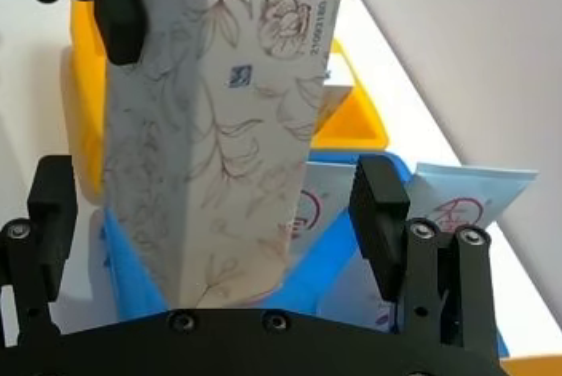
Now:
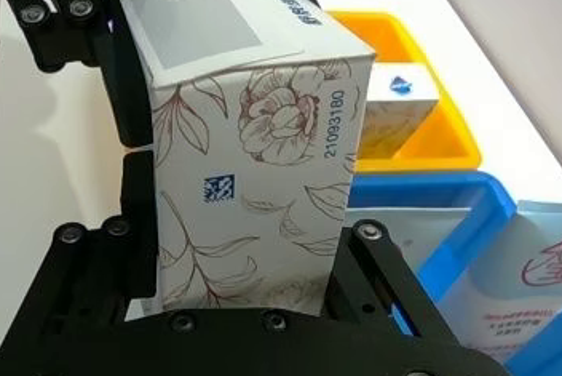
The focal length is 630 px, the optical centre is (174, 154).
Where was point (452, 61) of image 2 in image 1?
[371, 64]
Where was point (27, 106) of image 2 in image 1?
out of view
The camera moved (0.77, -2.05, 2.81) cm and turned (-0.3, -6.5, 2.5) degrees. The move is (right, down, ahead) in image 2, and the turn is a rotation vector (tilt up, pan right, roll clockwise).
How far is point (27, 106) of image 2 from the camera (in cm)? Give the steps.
Same point in image 1: out of view, so can't triangulate
Depth ≈ 48.5 cm
